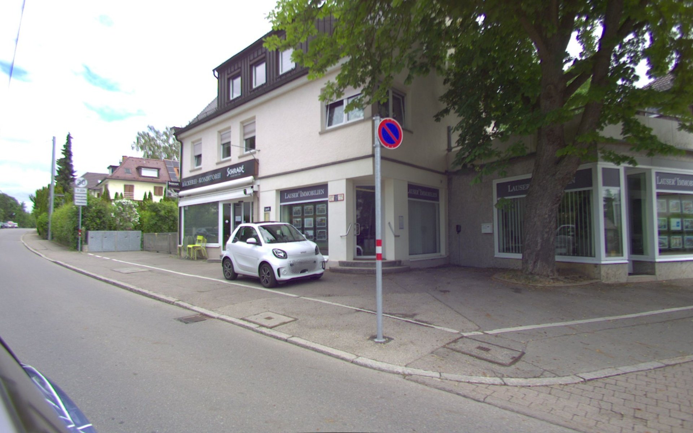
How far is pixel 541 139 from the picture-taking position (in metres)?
10.2

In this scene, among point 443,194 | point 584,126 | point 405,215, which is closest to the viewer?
point 584,126

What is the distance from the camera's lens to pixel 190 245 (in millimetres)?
16256

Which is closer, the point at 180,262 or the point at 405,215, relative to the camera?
the point at 405,215

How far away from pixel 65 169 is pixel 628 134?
75945 mm

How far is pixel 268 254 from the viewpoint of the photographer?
8485mm

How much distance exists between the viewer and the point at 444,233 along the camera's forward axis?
13239mm

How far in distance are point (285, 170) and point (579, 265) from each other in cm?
931

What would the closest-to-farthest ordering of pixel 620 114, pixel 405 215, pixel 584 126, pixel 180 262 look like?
pixel 620 114
pixel 584 126
pixel 405 215
pixel 180 262

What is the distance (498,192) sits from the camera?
1140 cm

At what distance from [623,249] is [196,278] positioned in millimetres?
11460

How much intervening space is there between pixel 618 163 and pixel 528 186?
276 cm

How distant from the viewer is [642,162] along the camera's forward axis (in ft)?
30.2

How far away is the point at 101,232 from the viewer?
2201 centimetres

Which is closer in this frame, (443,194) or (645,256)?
(645,256)

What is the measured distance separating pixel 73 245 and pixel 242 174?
14410mm

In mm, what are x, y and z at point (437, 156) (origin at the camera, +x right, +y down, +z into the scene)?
(3528, -2094, 13094)

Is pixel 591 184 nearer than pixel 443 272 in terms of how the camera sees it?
Yes

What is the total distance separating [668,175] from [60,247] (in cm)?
3396

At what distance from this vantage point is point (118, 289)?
9.48m

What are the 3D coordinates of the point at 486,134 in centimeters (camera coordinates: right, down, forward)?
(399, -217, 989)

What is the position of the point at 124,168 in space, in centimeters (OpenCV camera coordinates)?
(-3197, -675, 5309)

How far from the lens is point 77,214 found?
21196 mm
